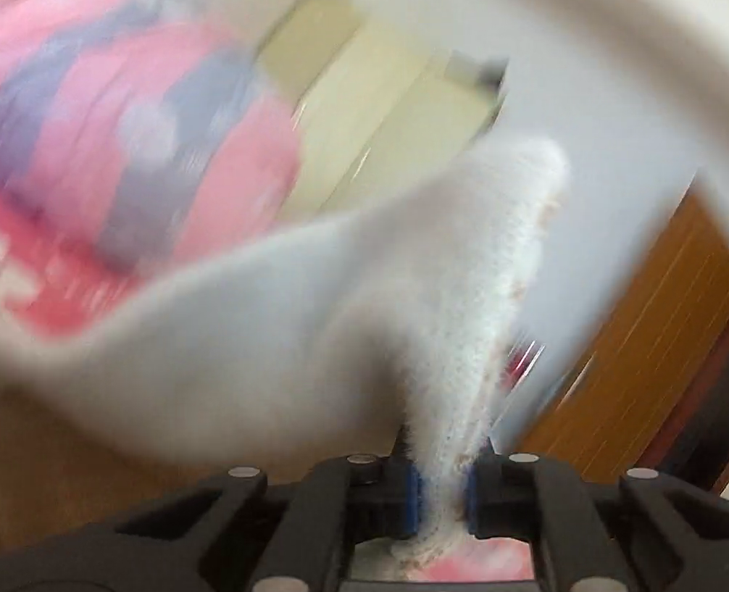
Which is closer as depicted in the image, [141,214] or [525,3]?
[141,214]

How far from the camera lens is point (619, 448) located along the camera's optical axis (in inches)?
95.54

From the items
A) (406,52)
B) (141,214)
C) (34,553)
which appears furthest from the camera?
(406,52)

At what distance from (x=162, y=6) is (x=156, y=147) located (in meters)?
0.302

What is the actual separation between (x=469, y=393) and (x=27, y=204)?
3.185 feet

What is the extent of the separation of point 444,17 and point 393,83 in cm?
76.2

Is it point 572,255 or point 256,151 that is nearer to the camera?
point 256,151

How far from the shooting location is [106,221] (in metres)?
0.862

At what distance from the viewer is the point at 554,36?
260.3 cm

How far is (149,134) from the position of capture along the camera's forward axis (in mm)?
851

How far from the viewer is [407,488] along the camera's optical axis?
9.6 cm

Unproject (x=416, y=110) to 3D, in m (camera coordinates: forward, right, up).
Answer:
(2.304, 0.214, 0.822)

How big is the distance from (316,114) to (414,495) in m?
2.375

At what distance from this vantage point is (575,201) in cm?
264.8

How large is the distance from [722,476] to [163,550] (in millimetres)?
2354

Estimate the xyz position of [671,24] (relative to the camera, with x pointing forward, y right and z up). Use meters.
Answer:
(1.925, 1.322, 1.242)

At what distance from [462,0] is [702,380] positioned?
2.476 metres

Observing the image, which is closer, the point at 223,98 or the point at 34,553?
the point at 34,553

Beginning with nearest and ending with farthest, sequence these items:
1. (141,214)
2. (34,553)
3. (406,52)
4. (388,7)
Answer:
(34,553) → (141,214) → (406,52) → (388,7)

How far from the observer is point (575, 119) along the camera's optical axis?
103.65 inches

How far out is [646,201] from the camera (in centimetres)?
259.3

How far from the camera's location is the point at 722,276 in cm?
236.5

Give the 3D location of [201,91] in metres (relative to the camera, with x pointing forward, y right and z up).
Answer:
(0.913, -0.304, 0.369)
